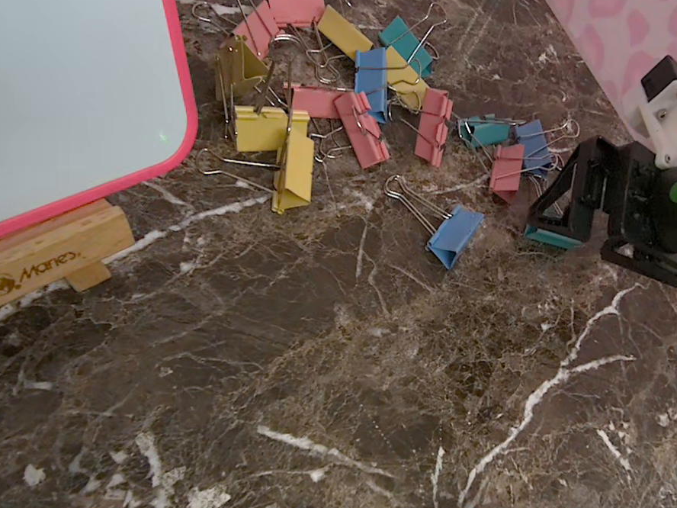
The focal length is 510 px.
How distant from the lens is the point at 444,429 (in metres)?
0.328

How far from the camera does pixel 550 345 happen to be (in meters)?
0.389

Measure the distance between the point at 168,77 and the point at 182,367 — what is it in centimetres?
13.9

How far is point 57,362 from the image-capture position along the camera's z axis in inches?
11.53

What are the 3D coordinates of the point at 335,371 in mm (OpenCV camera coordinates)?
(0, 71, 329)

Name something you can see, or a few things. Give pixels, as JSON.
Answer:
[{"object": "teal clip", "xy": [549, 236]}]

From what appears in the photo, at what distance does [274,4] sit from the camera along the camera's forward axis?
0.456 m

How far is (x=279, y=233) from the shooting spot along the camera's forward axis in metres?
0.368

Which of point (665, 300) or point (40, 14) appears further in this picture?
point (665, 300)

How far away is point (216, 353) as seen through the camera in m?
0.316

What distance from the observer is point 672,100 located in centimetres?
35.0

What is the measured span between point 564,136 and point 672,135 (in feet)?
0.610

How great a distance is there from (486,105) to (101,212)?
0.368 meters

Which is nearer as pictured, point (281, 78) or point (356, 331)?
point (356, 331)

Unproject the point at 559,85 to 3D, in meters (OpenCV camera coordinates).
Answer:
(0.255, -0.180, 0.574)

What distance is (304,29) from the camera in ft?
1.556

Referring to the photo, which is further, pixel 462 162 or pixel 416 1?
pixel 416 1

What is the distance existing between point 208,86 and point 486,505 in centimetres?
33.5
